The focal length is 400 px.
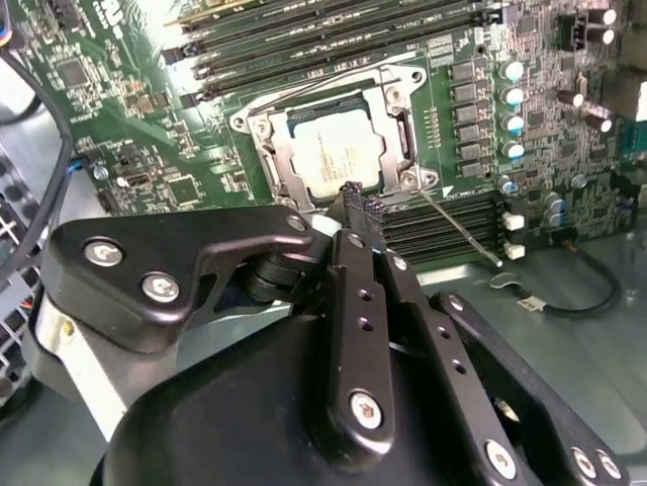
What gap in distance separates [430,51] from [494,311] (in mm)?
140

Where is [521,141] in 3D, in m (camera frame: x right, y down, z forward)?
(0.107, -0.053, 0.213)

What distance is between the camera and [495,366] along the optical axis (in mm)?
100

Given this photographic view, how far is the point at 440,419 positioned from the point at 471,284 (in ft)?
0.611

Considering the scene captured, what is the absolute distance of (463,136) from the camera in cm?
20.6

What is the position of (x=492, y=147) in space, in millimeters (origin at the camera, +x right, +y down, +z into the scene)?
(92, -50, 215)

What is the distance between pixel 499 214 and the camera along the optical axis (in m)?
0.226

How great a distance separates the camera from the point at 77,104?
0.688ft

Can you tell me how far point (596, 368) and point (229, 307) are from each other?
167 mm

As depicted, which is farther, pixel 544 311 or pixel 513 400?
pixel 544 311

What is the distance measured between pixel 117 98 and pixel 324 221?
0.480 feet

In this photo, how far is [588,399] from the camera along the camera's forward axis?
16.4 cm

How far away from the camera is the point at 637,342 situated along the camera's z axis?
179 millimetres

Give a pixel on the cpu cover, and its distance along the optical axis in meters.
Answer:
(275, 167), 0.218 meters

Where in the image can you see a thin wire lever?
[460, 228]

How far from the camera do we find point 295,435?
0.199 feet

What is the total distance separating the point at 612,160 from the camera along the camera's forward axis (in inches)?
8.55

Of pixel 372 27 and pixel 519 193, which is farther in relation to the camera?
pixel 519 193

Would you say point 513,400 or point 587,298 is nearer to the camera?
point 513,400
